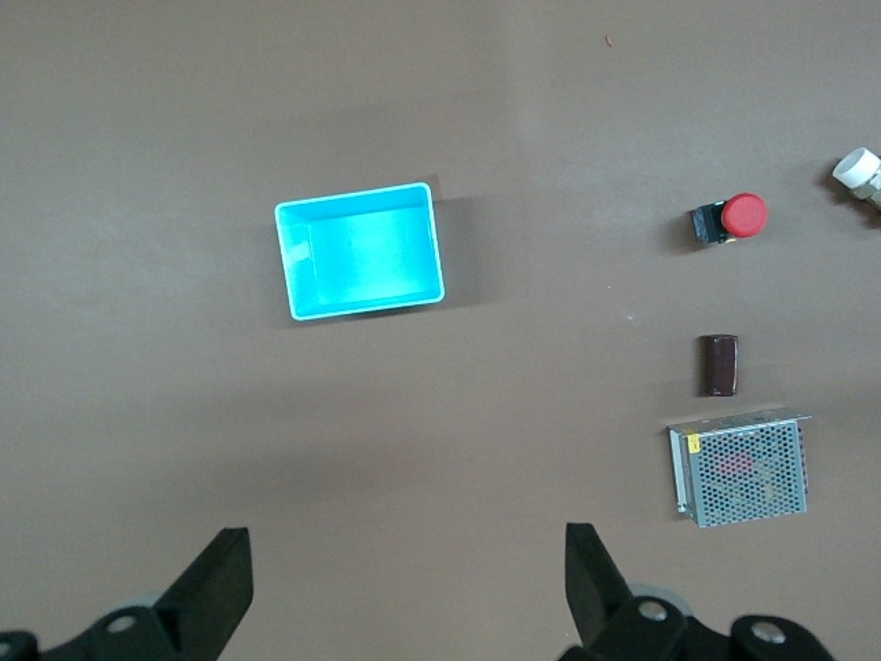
- What's the distance from the claw tips to the box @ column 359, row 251? In centimeters, please.
= 42.8
